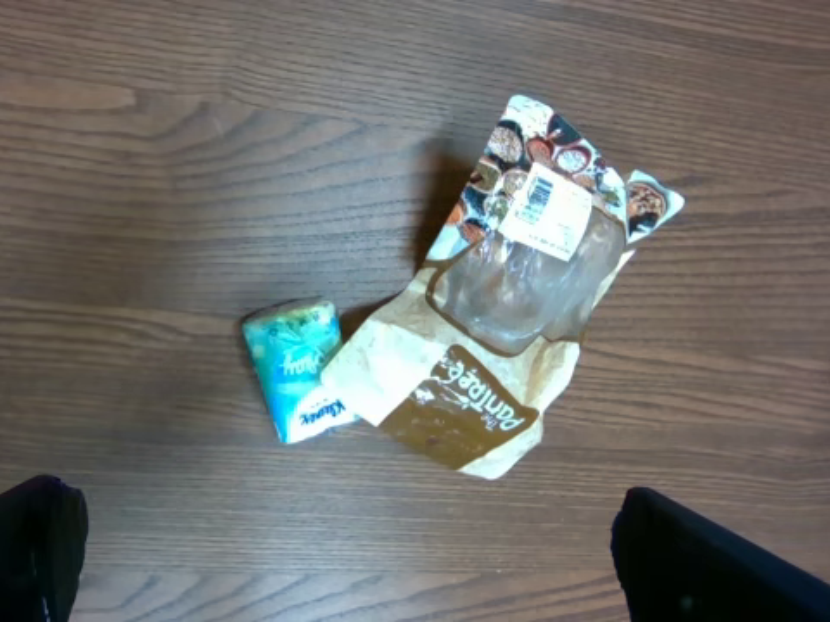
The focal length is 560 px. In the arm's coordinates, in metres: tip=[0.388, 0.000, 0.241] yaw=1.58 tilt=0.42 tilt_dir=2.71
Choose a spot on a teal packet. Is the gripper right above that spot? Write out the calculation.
Teal packet: pixel (291, 330)
Where the gripper would land: (269, 345)
Error right in the image ≈ 0.012 m
Error up in the image ≈ 0.008 m
Image right, in the arm's axes = (cos(yaw), sin(yaw)) = (cos(1.58), sin(1.58)) = (-0.009, 1.000)
Image up, in the arm's axes = (-sin(yaw), cos(yaw)) = (-1.000, -0.009)
Move = error right × image right + error up × image up = 0.012 × (-0.009, 1.000) + 0.008 × (-1.000, -0.009) = (-0.008, 0.012) m
Target = tip + move = (0.388, 0.000) + (-0.008, 0.012) = (0.380, 0.012) m
Length of the move = √((-0.008)² + 0.012²) = 0.014 m
Lined up (within 0.02 m)? 0.014 < 0.02, so yes
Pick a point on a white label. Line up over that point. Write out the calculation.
White label: pixel (543, 223)
Where the gripper would land: (269, 345)
Error right in the image ≈ 0.142 m
Error up in the image ≈ 0.067 m
Image right, in the arm's axes = (cos(yaw), sin(yaw)) = (cos(1.58), sin(1.58)) = (-0.009, 1.000)
Image up, in the arm's axes = (-sin(yaw), cos(yaw)) = (-1.000, -0.009)
Move = error right × image right + error up × image up = 0.142 × (-0.009, 1.000) + 0.067 × (-1.000, -0.009) = (-0.068, 0.141) m
Target = tip + move = (0.388, 0.000) + (-0.068, 0.141) = (0.320, 0.141) m
Length of the move = √((-0.068)² + 0.141²) = 0.157 m
Already lined up (within 0.02 m)? 0.157 ≥ 0.02, so no
